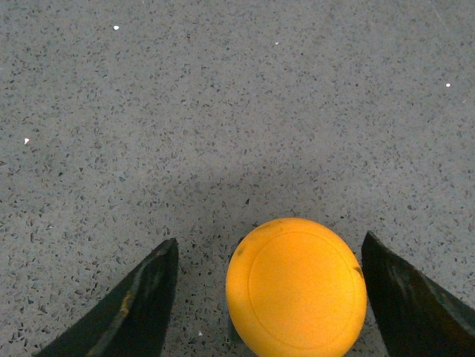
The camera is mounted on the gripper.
Operator: How far apart are the jaw tips and the yellow button at (295, 288)? No need to be exact.
Robot: 1 in
